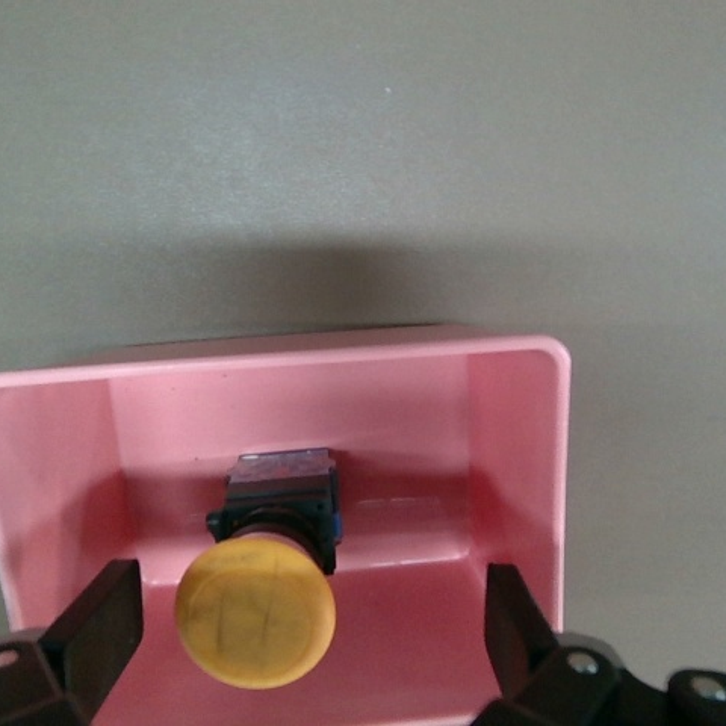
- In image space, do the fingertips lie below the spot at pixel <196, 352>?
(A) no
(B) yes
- B
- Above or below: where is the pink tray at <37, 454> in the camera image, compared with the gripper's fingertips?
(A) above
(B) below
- A
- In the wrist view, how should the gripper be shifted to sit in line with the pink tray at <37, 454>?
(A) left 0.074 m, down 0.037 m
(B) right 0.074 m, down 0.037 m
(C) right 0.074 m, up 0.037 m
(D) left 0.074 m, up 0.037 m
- D
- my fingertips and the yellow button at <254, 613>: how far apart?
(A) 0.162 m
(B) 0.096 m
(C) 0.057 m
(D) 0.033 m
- D
